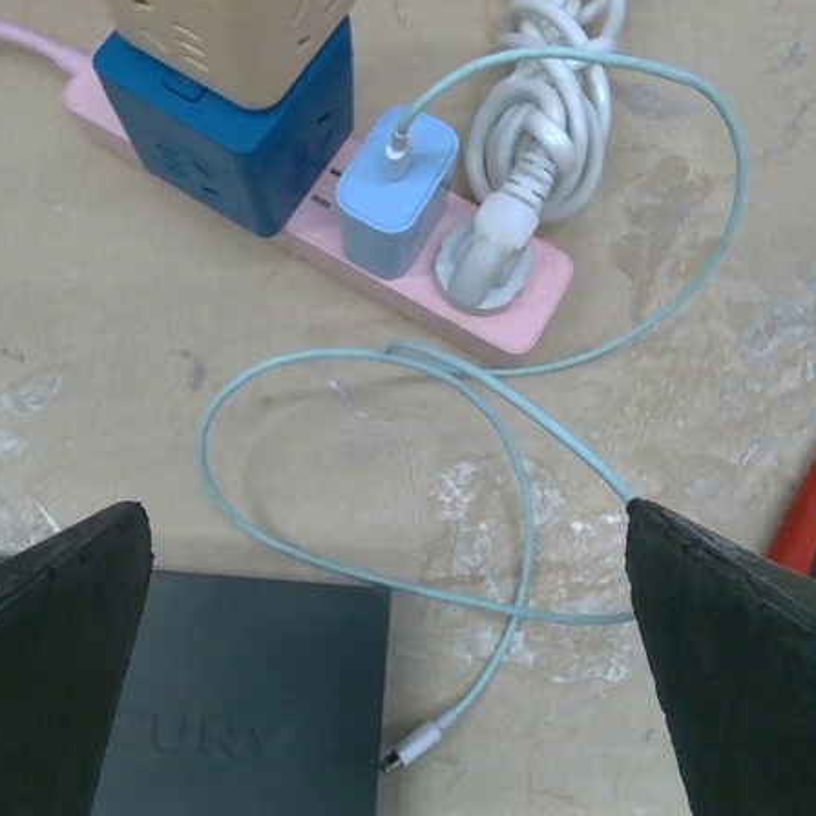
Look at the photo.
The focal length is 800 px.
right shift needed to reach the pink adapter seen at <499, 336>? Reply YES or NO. YES
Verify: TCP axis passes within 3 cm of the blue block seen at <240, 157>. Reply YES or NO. NO
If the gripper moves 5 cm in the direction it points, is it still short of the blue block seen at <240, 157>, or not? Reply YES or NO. YES
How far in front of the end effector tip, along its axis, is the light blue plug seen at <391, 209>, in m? roughly 0.125 m
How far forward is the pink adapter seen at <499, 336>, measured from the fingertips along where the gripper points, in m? roughly 0.123 m
